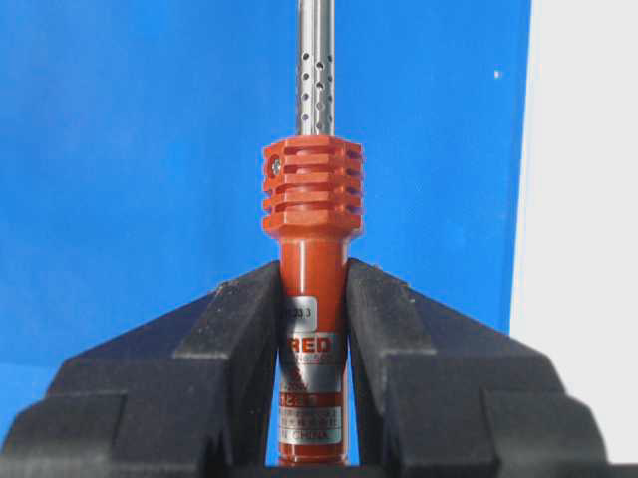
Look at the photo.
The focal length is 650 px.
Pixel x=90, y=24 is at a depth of 30.5 cm.
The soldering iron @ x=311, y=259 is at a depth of 14.5 cm.
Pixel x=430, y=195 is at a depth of 29.7 cm.
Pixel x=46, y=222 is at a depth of 30.3 cm.
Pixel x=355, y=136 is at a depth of 30.1 cm.
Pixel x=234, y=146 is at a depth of 30.5 cm.
